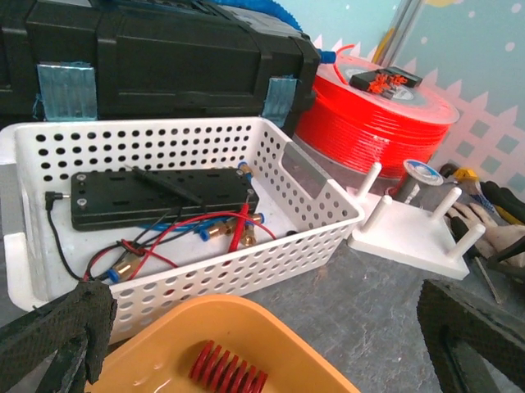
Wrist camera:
Could you estimate how far the orange tray at x=271, y=328 is from the camera, in m? Roughly is fine. 0.23
Straight-line distance, gripper fingertips to the red coil spring at x=229, y=373, in m? Roughly is fine. 0.16
How far are the gripper fingertips from the white peg stand at x=410, y=241, in m? Roughly is fine. 0.40
